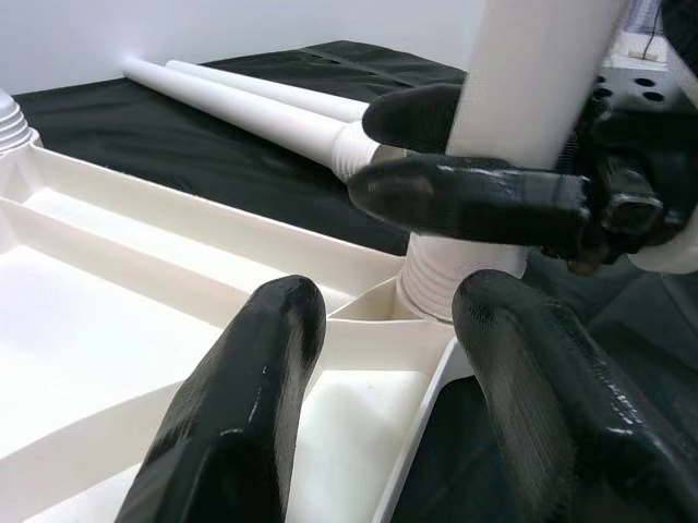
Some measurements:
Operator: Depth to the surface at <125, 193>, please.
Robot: Estimated at 287 millimeters.
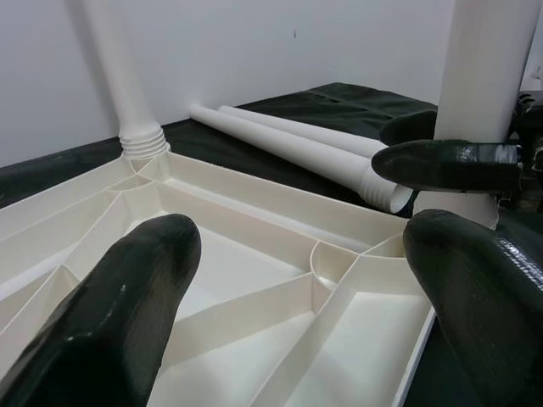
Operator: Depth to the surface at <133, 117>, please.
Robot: Estimated at 397 millimeters.
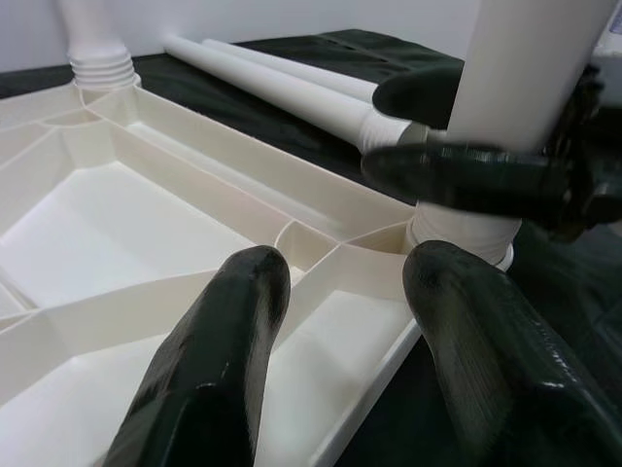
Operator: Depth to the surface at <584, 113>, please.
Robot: Estimated at 132 millimeters.
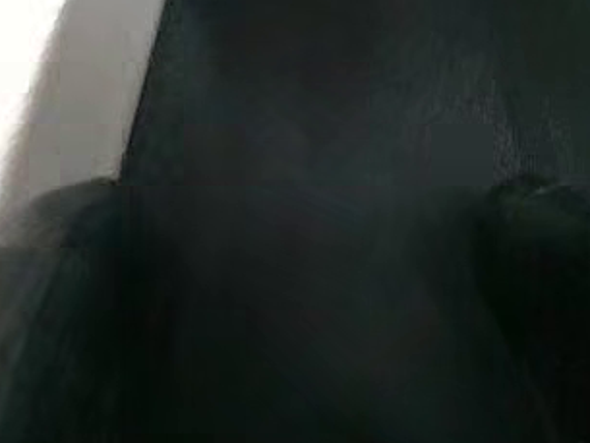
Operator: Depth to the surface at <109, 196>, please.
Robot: Estimated at 87 millimeters.
